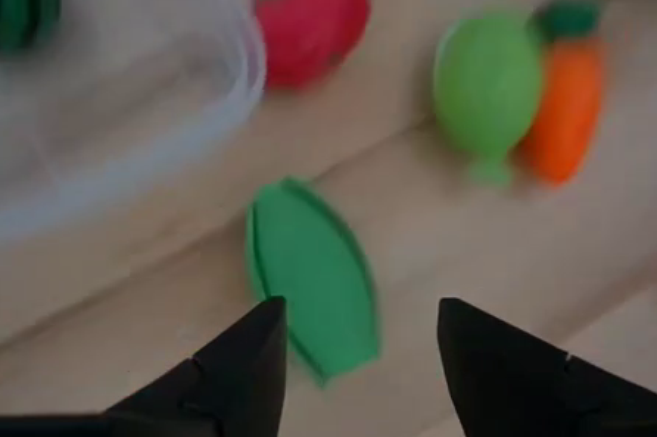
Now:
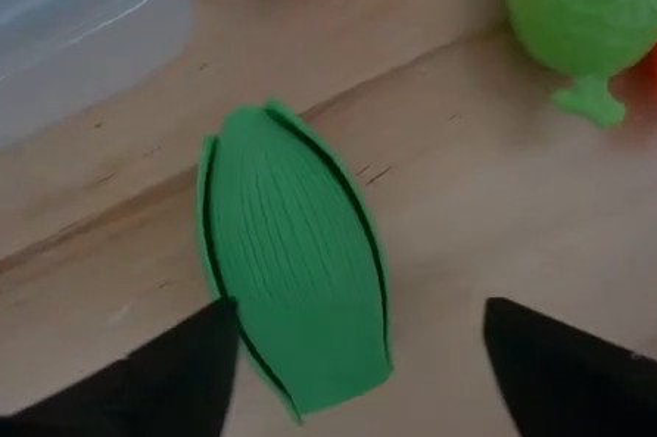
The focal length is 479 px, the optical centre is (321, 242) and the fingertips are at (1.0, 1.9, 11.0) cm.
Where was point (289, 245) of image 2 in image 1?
[316, 272]
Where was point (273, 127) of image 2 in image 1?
[291, 197]
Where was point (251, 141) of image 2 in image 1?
[279, 206]
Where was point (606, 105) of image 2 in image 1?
[500, 173]
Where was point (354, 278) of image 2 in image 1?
[357, 291]
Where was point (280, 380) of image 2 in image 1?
[312, 359]
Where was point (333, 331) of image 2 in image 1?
[345, 325]
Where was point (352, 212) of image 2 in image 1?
[347, 248]
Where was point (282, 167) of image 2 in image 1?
[300, 220]
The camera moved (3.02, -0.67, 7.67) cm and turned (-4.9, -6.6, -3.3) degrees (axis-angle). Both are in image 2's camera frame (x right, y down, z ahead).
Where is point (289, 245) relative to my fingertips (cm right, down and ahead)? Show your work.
Match in image 1: (316, 272)
Lens distortion: small
Without the rotation = (316, 272) rotated by (4.9, 6.6, 3.3) degrees = (371, 232)
Parallax in x = 371 - 289 = 82 px
Pixels from centre = 371 - 321 = 50 px
Depth = (focal length × move right - pixels from centre × move ahead) / parallax = (479 × 3.02 - 50 × 7.67) / 82 = (1446.58 - 383.5) / 82 = 1063.08 / 82 = 13.0 cm
Right of the camera = (x - centre x) × depth / focal length = (289 - 321) × 13.0 / 479 = -0.9 cm
Down from the camera = (y - centre y) × depth / focal length = (245 - 242) × 13.0 / 479 = 0.1 cm
From the fingertips = (right, down, depth) - fingertips = (-0.9, 0.1, 13.0) - (1.0, 1.9, 11.0) = (-1.9, -1.8, 2.0) cm
Between the fingers? no
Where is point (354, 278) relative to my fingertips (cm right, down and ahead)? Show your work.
Match in image 1: (357, 291)
Lens distortion: small
Without the rotation = (357, 291) rotated by (4.9, 6.6, 3.3) degrees = (411, 254)
Parallax in x = 411 - 354 = 57 px
Pixels from centre = 411 - 321 = 90 px
Depth = (focal length × move right - pixels from centre × move ahead) / parallax = (479 × 3.02 - 90 × 7.67) / 57 = (1446.58 - 690.3) / 57 = 756.28 / 57 = 13.3 cm
Right of the camera = (x - centre x) × depth / focal length = (354 - 321) × 13.3 / 479 = 0.9 cm
Down from the camera = (y - centre y) × depth / focal length = (278 - 242) × 13.3 / 479 = 1.0 cm
From the fingertips = (right, down, depth) - fingertips = (0.9, 1.0, 13.3) - (1.0, 1.9, 11.0) = (-0.1, -0.9, 2.3) cm
Between the fingers? no
